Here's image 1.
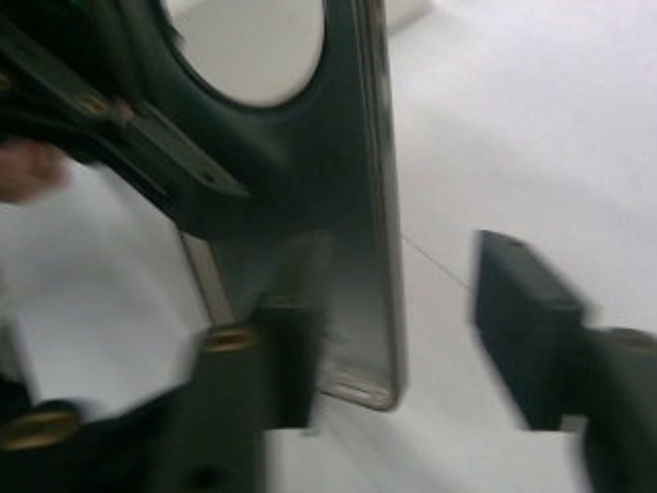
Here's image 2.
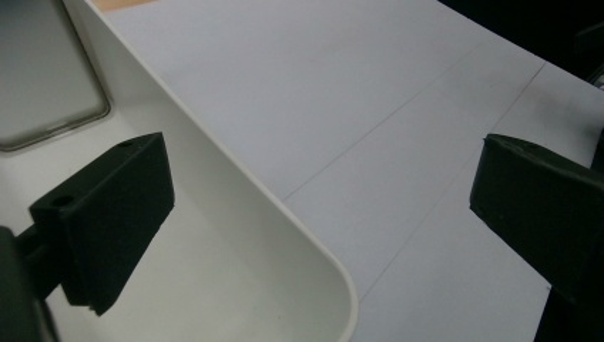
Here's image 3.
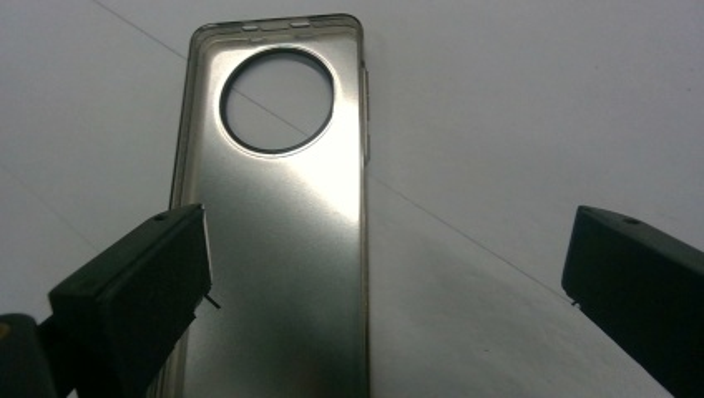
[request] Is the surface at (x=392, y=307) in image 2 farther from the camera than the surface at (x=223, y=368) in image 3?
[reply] yes
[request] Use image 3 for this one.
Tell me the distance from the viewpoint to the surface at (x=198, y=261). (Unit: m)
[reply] 0.083 m
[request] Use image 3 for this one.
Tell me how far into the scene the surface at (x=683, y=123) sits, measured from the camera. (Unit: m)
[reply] 0.147 m
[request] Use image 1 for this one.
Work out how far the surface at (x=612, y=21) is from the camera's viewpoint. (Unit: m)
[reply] 0.303 m
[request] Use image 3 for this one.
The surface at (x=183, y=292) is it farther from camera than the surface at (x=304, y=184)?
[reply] no
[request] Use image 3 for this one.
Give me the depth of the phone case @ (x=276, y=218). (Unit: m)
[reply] 0.150 m
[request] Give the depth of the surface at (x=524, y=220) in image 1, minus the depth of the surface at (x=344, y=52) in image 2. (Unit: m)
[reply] -0.165 m
